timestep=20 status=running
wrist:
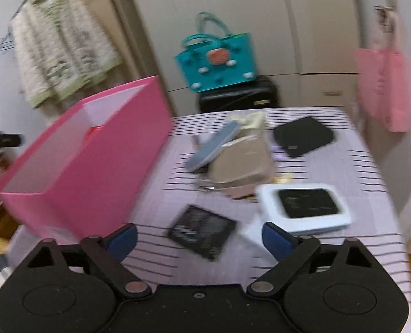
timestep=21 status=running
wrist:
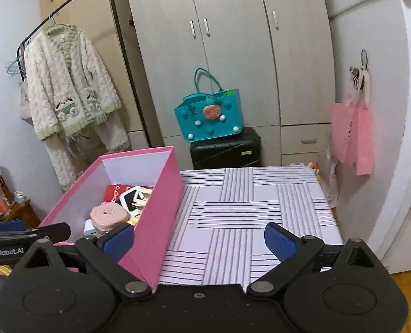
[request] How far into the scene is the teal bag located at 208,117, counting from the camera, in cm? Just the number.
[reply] 99.3
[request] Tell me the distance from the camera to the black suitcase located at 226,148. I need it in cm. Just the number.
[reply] 104.2
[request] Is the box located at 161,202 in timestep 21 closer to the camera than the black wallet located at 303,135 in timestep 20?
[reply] no
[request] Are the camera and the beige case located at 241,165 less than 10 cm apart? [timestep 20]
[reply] no
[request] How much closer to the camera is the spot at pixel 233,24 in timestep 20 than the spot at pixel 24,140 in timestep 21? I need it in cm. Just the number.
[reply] 35.1
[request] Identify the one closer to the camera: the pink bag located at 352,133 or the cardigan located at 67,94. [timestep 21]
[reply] pink bag
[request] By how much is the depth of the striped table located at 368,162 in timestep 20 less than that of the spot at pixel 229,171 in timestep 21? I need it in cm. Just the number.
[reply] 32.9
